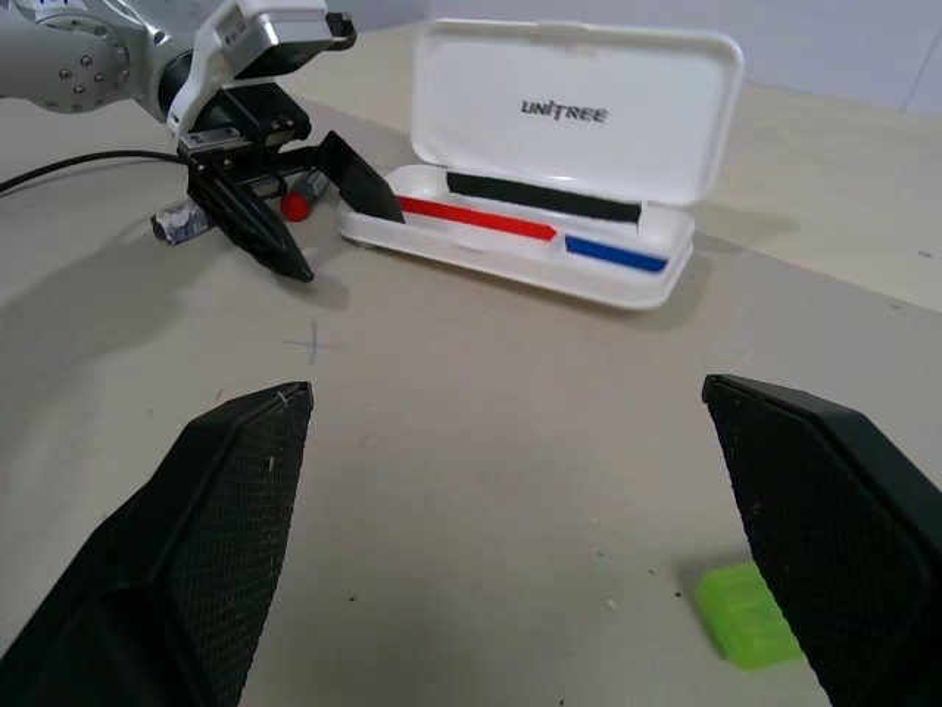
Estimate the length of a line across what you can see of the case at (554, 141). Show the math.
Real size ≈ 20.3 cm
Edges: (414, 106), (713, 181)
Apparent size = √((713 - 414)² + (181 - 106)²) = 308 px
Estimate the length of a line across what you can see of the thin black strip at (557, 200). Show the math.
Real size ≈ 13.4 cm
Edges: (448, 181), (640, 215)
Apparent size = √((640 - 448)² + (215 - 181)²) = 195 px
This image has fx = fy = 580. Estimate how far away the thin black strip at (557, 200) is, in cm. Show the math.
Depth = focal length · real size / apparent size = 580 · 13.4 / 195 = 39.9 cm
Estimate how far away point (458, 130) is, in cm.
39.4
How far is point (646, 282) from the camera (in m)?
0.283
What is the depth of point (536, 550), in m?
0.190
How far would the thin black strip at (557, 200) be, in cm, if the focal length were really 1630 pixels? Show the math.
Depth = focal length · real size / apparent size = 1630 · 13.4 / 195 = 112.0 cm
